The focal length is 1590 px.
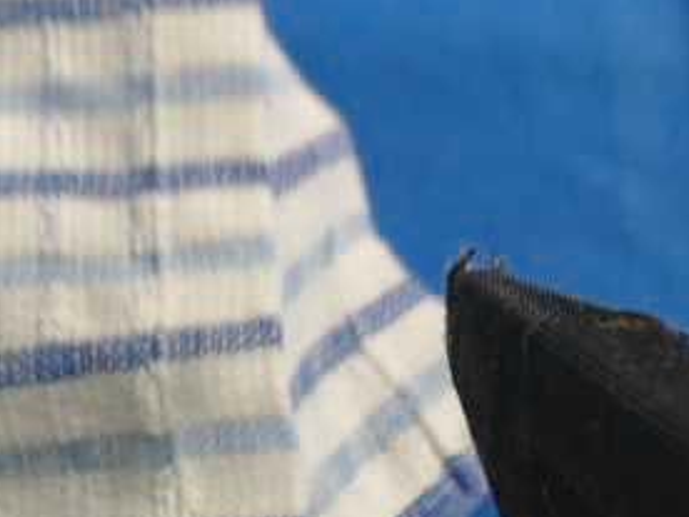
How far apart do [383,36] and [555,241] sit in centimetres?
4.4

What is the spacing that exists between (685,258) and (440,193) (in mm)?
37

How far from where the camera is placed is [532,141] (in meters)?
0.253

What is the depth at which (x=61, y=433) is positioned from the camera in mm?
212

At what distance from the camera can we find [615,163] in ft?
0.827

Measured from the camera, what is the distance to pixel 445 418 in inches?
8.99

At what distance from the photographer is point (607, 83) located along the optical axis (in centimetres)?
25.8

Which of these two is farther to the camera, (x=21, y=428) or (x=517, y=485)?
(x=21, y=428)

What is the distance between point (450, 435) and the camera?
227 mm

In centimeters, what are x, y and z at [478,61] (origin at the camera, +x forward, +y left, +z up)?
(25.8, -2.1, 3.2)

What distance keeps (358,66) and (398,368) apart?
5.3 cm

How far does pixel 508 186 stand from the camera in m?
0.249

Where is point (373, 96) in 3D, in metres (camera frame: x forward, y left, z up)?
(0.253, -0.004, 0.026)

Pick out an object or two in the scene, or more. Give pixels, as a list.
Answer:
- towel (53, 158)

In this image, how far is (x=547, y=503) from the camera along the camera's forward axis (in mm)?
142

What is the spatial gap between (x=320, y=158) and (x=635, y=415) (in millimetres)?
131

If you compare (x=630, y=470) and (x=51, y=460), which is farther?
(x=51, y=460)
